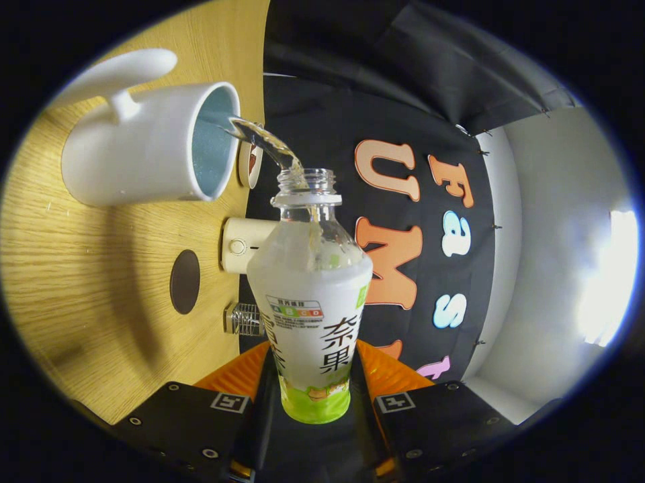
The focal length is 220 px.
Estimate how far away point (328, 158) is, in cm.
75.8
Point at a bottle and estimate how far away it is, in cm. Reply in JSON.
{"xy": [311, 265], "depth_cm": 7.9}
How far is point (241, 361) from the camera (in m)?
0.107
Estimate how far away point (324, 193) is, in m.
0.085
